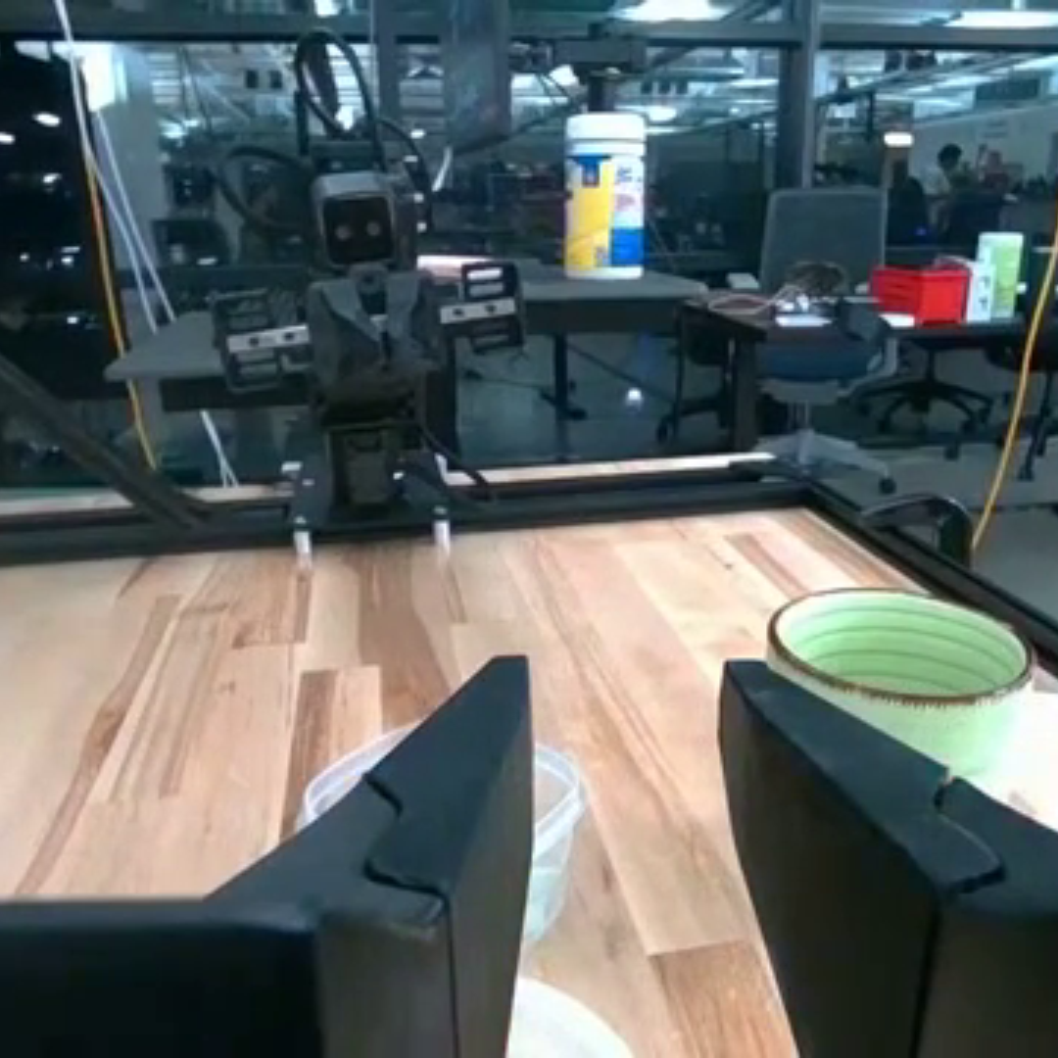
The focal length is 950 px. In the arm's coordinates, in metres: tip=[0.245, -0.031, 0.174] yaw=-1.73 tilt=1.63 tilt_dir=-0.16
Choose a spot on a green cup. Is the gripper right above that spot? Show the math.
Green cup: pixel (900, 656)
Going straight down, the gripper lands: below the picture
Offset right in the picture ≈ 0.123 m
Offset up in the picture ≈ 0.239 m
Picture right, in the arm's axes = (cos(yaw), sin(yaw)) = (cos(-1.73), sin(-1.73)) = (-0.159, -0.987)
Picture up, in the arm's axes = (-sin(yaw), cos(yaw)) = (0.987, -0.159)
Move = offset right · picture right + offset up · picture up = 0.123 · (-0.159, -0.987) + 0.239 · (0.987, -0.159) = (0.216, -0.159) m
Target = tip + move = (0.245, -0.031) + (0.216, -0.159) = (0.461, -0.190) m
Distance to move = √(0.216² + (-0.159)²) = 0.268 m
Lined up (within 0.02 m)? 0.268 ≥ 0.02, so no
